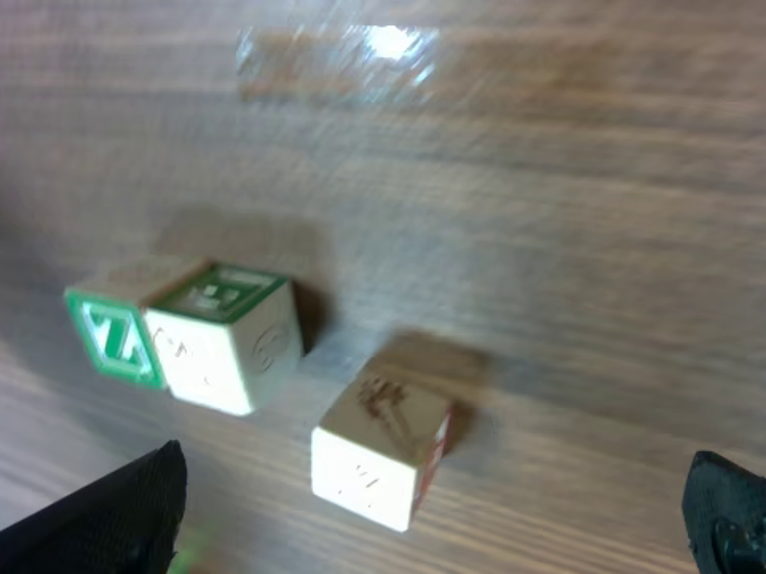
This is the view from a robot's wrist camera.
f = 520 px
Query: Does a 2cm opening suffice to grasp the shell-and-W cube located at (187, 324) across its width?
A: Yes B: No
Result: B
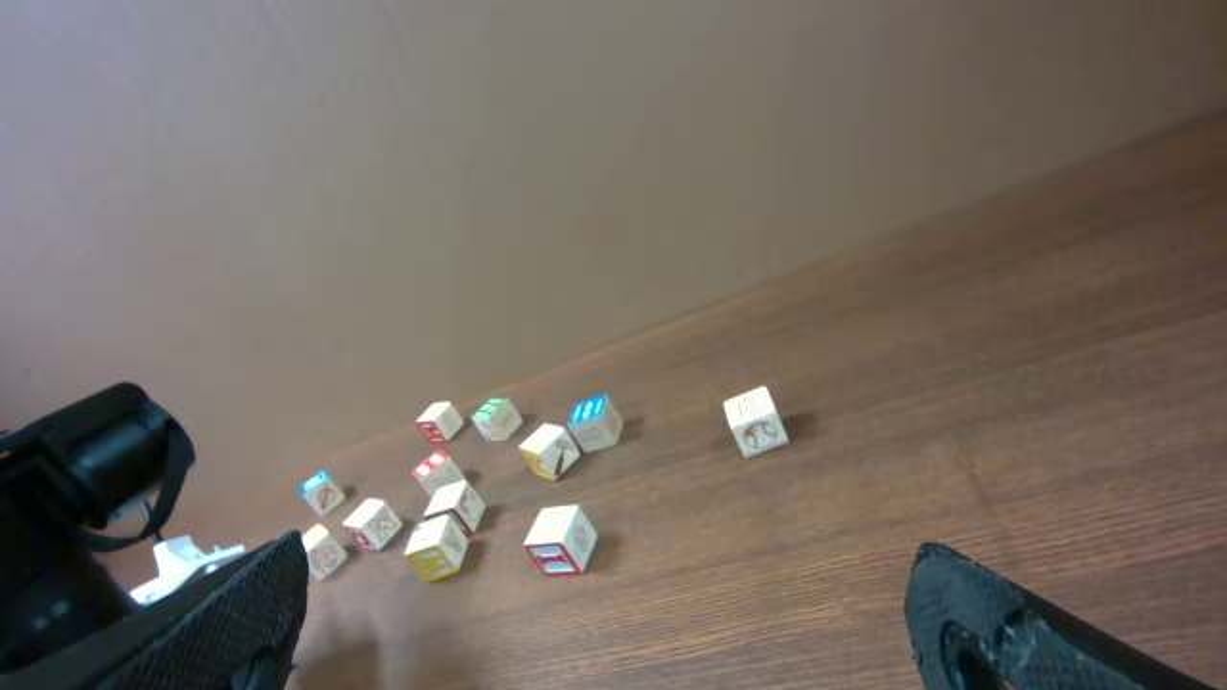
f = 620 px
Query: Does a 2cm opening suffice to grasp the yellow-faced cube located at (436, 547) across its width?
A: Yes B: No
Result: B
